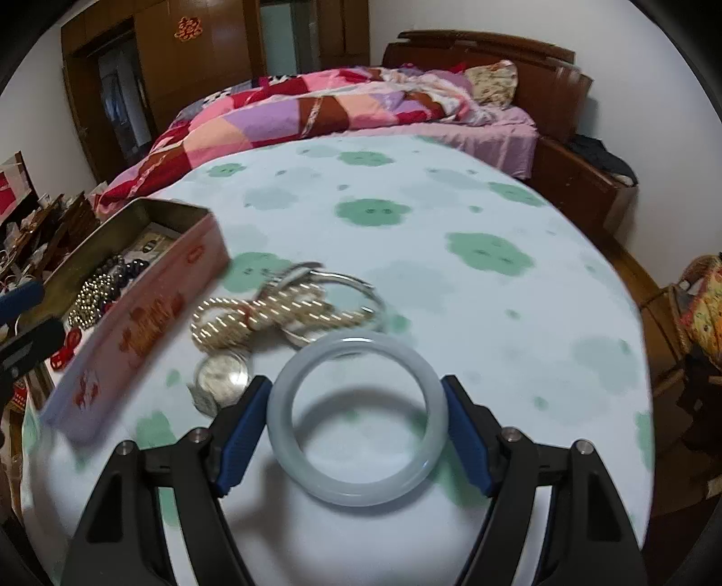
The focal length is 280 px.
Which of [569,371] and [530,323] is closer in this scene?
[569,371]

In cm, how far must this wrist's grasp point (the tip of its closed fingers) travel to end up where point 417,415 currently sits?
3.5

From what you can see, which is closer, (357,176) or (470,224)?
(470,224)

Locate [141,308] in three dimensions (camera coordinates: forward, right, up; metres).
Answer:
(0.138, -0.134, 0.000)

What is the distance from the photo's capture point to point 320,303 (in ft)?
0.528

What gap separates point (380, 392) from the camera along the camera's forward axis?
135mm

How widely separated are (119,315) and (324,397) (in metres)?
0.133

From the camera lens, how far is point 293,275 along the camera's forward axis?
184 mm

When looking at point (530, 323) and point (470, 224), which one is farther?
point (470, 224)

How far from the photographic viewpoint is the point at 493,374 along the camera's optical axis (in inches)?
5.27

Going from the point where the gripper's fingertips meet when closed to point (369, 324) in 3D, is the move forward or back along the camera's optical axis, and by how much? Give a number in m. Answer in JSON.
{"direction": "forward", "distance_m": 0.033}

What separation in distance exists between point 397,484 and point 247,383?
9.5cm

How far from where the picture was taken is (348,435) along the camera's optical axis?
0.400 ft

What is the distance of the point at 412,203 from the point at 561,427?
21.5cm

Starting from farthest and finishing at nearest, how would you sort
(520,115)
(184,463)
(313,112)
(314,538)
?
(520,115) → (313,112) → (314,538) → (184,463)

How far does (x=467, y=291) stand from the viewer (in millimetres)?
172

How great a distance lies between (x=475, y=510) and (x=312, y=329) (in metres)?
0.131

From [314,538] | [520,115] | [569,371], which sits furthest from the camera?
[520,115]

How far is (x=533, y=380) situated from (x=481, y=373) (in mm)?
33

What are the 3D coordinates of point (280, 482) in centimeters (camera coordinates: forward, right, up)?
(10.7, -3.4, -8.2)

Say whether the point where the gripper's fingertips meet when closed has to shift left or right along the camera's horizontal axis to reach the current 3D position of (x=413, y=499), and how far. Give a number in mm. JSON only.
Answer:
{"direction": "right", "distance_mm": 26}

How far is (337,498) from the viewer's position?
3.39 inches

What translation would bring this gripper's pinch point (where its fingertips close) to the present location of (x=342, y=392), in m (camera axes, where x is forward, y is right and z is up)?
(0.008, -0.006, -0.007)

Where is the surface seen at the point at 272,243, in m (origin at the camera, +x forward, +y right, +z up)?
(0.216, -0.065, 0.052)

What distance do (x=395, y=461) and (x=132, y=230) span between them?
32.5 centimetres

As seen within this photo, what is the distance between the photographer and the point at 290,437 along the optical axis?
99 millimetres

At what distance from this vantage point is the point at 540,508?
0.266 ft
